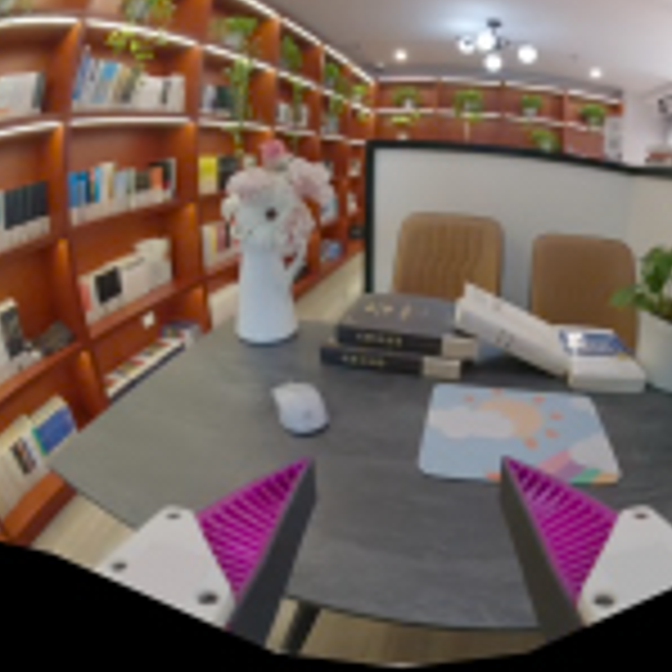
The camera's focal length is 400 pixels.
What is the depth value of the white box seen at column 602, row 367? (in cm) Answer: Around 54.0 cm
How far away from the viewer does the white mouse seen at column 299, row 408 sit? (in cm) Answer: Around 50.1 cm
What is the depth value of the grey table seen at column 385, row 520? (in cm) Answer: Around 36.3 cm
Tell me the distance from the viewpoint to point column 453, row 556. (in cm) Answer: Around 31.1 cm
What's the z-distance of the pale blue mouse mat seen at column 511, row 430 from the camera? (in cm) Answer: Around 46.8 cm
